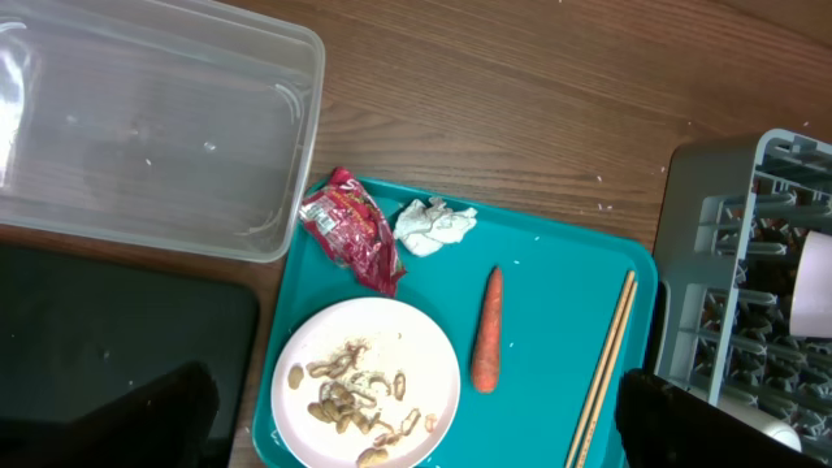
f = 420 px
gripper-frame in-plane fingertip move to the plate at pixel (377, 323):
left: 40 millimeters, down: 196 millimeters
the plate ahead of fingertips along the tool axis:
274 millimeters
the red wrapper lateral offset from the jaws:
left: 72 millimeters
